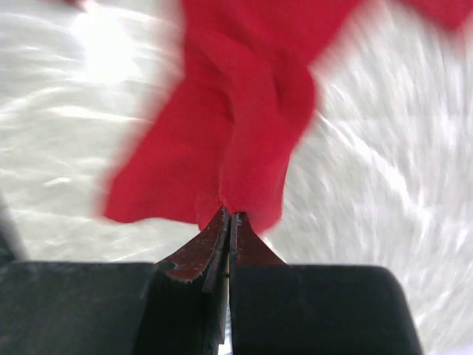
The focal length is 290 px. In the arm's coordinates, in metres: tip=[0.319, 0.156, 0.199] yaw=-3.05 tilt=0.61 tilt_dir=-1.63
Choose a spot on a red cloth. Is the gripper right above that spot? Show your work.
Red cloth: at (216, 149)
Going straight down, the gripper lands at: (221, 148)
Error right in the image ~ -0.006 m
Error up in the image ~ 0.000 m
Image right, in the arm's axes = (cos(yaw), sin(yaw)) = (cos(-3.05), sin(-3.05)) = (-0.996, -0.091)
Image up, in the arm's axes = (-sin(yaw), cos(yaw)) = (0.091, -0.996)
Move = error right * image right + error up * image up = -0.006 * (-0.996, -0.091) + 0.000 * (0.091, -0.996) = (0.006, 0.001) m
Goal = tip + move = (0.319, 0.156) + (0.006, 0.001) = (0.325, 0.157) m
Length of the move = sqrt(0.006**2 + 0.001**2) = 0.006 m
Lined up (within 0.02 m)? 0.006 < 0.02, so yes
